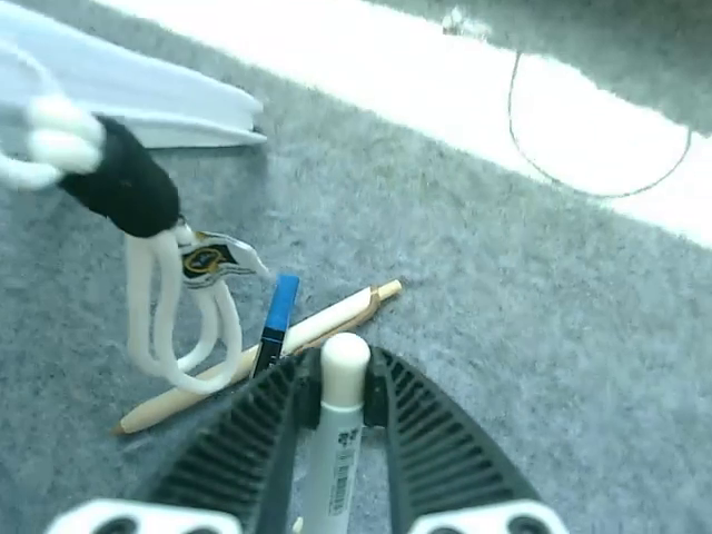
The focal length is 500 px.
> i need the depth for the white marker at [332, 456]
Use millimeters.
127 mm
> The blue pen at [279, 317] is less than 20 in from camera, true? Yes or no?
yes
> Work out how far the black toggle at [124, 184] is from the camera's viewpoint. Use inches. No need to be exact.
5 in
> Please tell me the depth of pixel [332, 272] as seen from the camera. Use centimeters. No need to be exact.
25 cm
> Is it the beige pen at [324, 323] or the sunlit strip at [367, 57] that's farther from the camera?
the sunlit strip
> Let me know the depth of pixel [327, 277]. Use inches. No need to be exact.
10 in
